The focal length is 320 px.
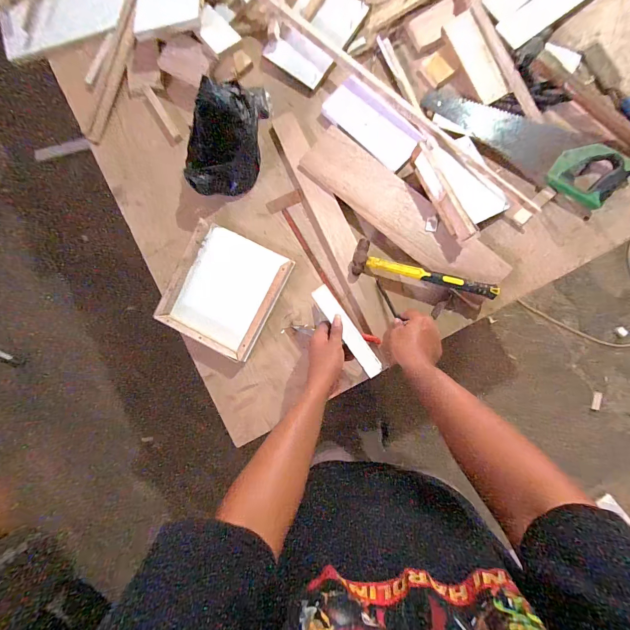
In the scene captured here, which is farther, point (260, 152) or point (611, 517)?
point (260, 152)

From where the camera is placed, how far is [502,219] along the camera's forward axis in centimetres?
65.9

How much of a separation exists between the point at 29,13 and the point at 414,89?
34.09 inches

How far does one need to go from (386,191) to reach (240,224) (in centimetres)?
31.9

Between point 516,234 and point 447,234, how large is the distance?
150 millimetres

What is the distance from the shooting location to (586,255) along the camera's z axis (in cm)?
64.7

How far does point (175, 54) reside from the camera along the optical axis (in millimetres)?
690

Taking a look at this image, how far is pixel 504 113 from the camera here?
66.4cm

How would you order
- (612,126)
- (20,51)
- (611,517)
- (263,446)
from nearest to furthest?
(611,517)
(263,446)
(612,126)
(20,51)

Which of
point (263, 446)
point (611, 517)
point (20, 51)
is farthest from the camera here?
point (20, 51)

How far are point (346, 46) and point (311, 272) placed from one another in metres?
0.487

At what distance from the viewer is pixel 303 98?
2.322 feet

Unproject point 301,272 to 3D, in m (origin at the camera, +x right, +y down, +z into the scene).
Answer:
(-0.030, -0.092, 0.700)

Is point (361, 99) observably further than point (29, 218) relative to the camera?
Yes

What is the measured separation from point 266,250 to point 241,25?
1.714ft

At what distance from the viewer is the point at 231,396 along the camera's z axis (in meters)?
0.684

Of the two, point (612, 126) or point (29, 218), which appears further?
point (612, 126)

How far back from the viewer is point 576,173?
25.31 inches

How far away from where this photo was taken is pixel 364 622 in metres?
0.264

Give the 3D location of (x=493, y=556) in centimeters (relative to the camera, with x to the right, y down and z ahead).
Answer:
(19.4, 26.3, 35.0)

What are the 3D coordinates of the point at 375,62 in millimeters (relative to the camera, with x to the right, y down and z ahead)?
(129, -544, 693)

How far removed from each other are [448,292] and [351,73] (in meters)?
0.499

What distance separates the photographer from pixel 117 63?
71.2 cm
